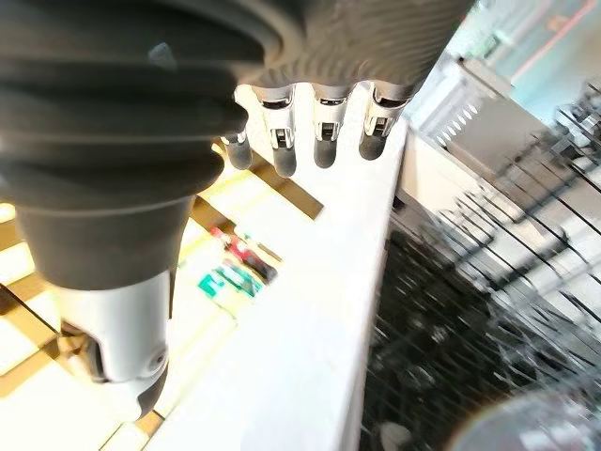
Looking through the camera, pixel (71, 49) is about 4 cm away.
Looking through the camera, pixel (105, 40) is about 4 cm away.
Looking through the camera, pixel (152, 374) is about 8 cm away.
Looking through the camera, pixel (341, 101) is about 14 cm away.
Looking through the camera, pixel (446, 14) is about 7 cm away.
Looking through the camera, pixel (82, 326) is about 7 cm away.
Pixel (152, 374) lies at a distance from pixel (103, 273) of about 4 cm.
